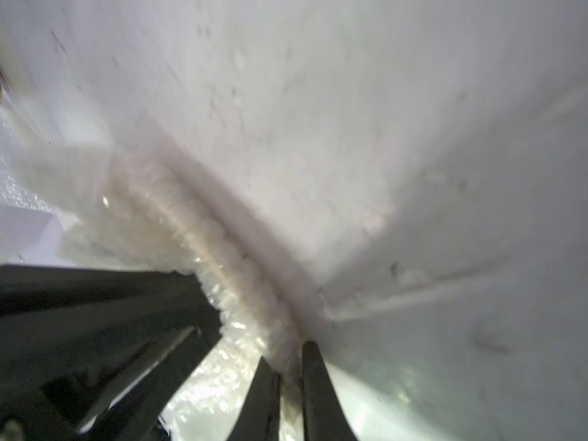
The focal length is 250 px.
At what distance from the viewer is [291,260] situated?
8.1 centimetres

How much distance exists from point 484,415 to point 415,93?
0.07 meters

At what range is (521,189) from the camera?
0.124ft

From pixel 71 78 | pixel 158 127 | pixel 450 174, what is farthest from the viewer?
pixel 71 78

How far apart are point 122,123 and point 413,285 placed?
0.408 feet

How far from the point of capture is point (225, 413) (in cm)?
12.6

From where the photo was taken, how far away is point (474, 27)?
0.03 meters

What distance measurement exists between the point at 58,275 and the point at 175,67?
6.9cm

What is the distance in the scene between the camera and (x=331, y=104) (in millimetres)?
49

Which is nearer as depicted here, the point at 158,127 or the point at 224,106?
the point at 224,106

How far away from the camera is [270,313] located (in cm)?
9.2

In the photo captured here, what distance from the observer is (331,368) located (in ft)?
0.33

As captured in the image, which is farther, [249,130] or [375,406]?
[375,406]

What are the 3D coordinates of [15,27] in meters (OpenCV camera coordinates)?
(-0.164, -0.106, 0.141)

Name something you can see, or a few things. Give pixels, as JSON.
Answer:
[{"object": "wrap", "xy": [208, 244]}]

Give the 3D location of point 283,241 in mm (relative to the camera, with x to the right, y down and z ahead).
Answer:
(-4, 6, 79)

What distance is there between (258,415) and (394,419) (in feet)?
0.18

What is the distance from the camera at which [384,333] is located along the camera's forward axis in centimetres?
7.0
